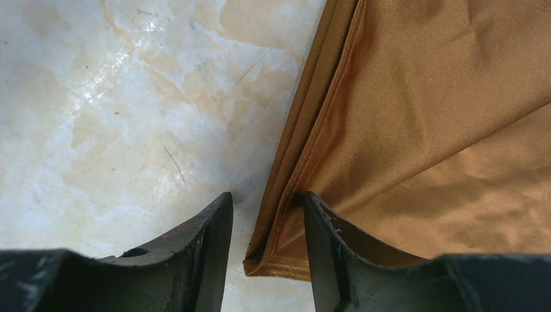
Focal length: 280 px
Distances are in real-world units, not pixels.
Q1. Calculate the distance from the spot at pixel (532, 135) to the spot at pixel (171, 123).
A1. 19.7 centimetres

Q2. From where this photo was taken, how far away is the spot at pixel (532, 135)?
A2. 15.5 centimetres

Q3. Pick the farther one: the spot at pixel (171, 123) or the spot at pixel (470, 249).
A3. The spot at pixel (470, 249)

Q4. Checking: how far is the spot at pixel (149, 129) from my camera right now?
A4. 14.2 centimetres

